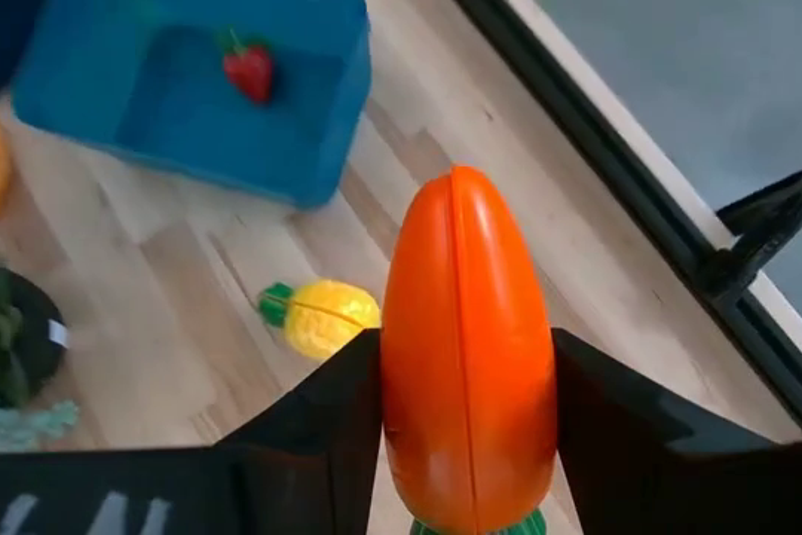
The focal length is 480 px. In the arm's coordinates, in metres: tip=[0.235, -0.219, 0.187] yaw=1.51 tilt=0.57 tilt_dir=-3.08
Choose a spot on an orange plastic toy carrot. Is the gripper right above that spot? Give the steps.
Orange plastic toy carrot: pixel (468, 379)
Going straight down, the gripper lands at: (470, 350)
Error right in the image ≈ -0.002 m
Error up in the image ≈ -0.006 m
Image right, in the arm's axes = (cos(yaw), sin(yaw)) = (cos(1.51), sin(1.51)) = (0.061, 0.998)
Image up, in the arm's axes = (-sin(yaw), cos(yaw)) = (-0.998, 0.061)
Move = error right × image right + error up × image up = -0.002 × (0.061, 0.998) + (-0.006) × (-0.998, 0.061) = (0.006, -0.002) m
Target = tip + move = (0.235, -0.219) + (0.006, -0.002) = (0.241, -0.221) m
Length of the move = √(0.006² + (-0.002)²) = 0.006 m
Lined up (within 0.02 m)? 0.006 < 0.02, so yes
